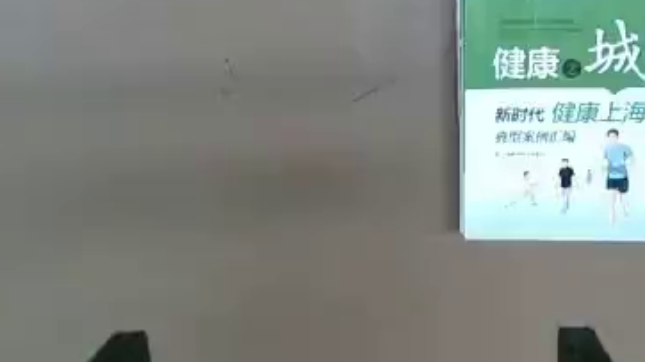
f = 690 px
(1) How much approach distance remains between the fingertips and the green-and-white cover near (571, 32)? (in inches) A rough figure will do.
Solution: 16 in
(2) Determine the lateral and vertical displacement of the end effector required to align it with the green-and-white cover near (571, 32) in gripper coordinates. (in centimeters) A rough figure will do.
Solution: right by 14 cm, up by 5 cm
